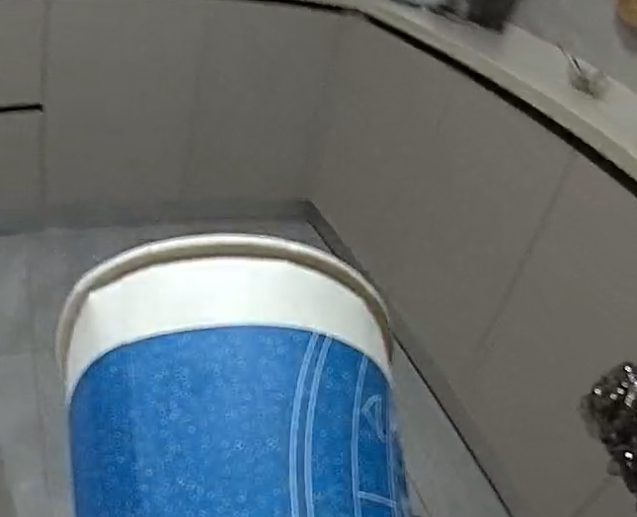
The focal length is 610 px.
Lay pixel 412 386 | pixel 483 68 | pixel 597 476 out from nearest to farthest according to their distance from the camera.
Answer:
1. pixel 597 476
2. pixel 483 68
3. pixel 412 386

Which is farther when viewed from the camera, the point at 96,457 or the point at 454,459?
the point at 454,459

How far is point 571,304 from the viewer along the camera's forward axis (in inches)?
43.04

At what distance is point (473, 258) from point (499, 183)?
0.630 feet

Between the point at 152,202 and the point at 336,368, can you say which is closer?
the point at 336,368

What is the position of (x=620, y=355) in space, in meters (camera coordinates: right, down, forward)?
(0.546, 0.144, 0.984)

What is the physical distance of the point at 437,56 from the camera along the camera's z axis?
141.3cm

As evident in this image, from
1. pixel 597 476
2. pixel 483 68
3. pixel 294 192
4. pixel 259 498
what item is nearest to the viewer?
pixel 259 498

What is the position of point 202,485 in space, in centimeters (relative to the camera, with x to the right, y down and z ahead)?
(-1.6, 3.1, 7.9)

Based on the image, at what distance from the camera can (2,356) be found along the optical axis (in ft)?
4.213

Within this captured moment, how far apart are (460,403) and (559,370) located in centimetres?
34.7

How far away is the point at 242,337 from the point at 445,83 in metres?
1.386

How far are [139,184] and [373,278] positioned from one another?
74.7 cm

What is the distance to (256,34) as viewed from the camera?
1.632 metres

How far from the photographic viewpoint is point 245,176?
6.230 feet

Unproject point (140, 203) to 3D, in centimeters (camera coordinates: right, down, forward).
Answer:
(-53.8, -18.2, 181.3)

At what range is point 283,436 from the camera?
85 mm

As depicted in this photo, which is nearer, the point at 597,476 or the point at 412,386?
the point at 597,476

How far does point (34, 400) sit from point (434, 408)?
0.968 m

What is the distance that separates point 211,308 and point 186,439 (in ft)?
0.073

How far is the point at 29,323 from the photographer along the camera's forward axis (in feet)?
4.570

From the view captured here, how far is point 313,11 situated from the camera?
1.651m

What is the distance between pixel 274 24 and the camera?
5.359 feet
